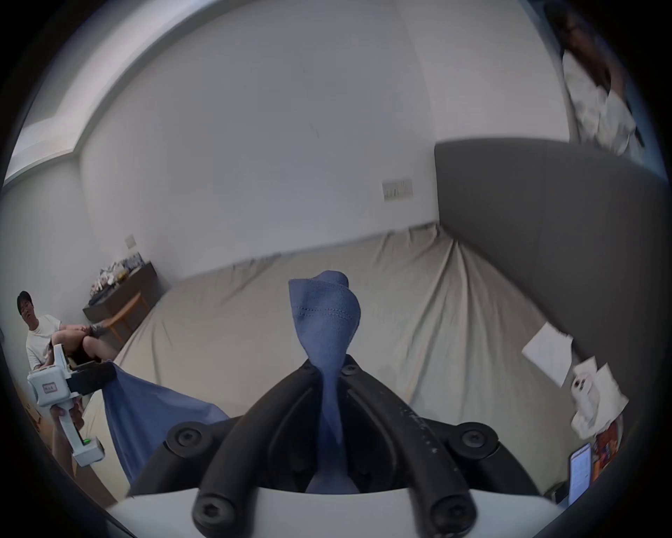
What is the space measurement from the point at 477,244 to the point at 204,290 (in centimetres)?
160.5

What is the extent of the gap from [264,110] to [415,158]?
0.91 meters

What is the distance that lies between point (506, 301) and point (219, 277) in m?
1.65

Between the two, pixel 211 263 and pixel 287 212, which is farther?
pixel 211 263

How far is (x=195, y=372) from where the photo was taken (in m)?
0.55

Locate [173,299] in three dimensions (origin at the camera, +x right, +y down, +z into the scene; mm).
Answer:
(-1212, 223, 1151)

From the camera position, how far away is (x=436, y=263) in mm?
888

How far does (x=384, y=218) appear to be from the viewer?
1.15m

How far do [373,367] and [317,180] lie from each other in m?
0.96

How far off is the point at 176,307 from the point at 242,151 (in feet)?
3.52

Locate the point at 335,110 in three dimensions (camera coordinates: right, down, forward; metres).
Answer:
(-0.004, -0.866, 0.856)

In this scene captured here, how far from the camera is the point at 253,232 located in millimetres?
1164

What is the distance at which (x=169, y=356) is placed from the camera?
632 millimetres

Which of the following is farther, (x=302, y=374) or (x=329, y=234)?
(x=329, y=234)

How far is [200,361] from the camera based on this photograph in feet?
1.98

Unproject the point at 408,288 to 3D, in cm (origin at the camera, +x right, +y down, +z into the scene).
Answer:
(29.6, 7.9, 77.2)

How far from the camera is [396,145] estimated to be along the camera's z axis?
3.106ft

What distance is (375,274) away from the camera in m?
0.93

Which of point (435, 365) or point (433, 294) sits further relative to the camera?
point (433, 294)

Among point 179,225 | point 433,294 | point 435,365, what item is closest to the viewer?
point 435,365

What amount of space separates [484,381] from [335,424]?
50.1 cm

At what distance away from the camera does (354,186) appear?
1.06m

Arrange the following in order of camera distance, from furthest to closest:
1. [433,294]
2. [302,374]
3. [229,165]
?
[229,165], [433,294], [302,374]
